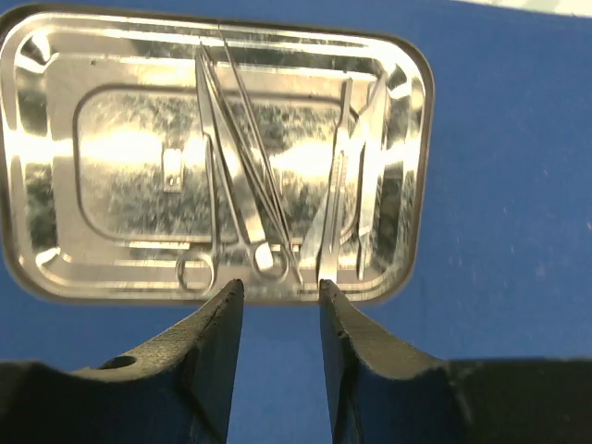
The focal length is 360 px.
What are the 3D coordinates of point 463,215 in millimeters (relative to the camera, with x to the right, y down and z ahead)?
(109, -6, 241)

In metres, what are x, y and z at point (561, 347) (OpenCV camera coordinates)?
(0.195, 0.092, 0.268)

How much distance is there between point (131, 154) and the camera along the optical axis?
0.21 m

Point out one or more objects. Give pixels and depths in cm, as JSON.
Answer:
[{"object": "tray", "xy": [55, 166], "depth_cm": 20.9}]

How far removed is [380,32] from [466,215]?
0.13 meters

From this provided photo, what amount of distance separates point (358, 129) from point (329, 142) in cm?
1.9

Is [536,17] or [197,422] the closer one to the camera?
[197,422]

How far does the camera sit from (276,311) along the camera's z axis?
0.24m

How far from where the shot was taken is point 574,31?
0.23 metres

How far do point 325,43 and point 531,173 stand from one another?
0.527ft

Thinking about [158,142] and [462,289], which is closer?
[158,142]

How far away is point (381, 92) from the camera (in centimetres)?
21.8

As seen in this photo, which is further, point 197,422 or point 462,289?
point 462,289

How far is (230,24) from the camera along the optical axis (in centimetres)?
20.1

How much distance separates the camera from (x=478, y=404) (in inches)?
1.24

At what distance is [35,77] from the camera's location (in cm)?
19.9

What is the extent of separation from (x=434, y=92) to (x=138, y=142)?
0.18 metres

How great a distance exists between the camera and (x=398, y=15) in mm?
211
